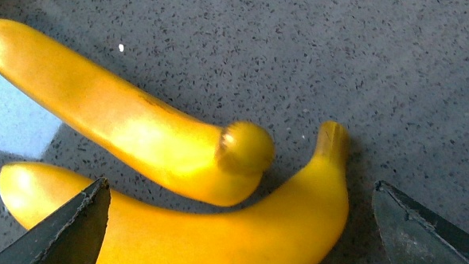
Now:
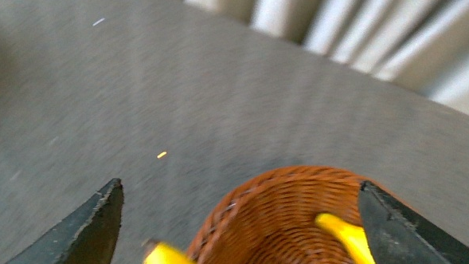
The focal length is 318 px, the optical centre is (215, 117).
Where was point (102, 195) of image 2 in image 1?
on the gripper
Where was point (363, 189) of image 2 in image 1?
on the gripper
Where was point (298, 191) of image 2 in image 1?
out of view
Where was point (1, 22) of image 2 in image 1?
out of view
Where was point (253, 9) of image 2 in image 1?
out of view
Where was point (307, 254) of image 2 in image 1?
out of view
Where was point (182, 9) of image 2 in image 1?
out of view
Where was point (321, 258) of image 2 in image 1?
out of view
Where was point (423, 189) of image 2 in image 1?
out of view
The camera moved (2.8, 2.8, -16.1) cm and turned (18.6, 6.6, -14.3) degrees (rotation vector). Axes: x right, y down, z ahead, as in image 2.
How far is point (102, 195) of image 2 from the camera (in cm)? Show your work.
Match in image 1: it moves with the camera, so can't triangulate
Estimated depth: about 8.7 cm
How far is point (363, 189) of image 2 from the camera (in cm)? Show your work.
Match in image 1: it moves with the camera, so can't triangulate
Estimated depth: about 9.7 cm
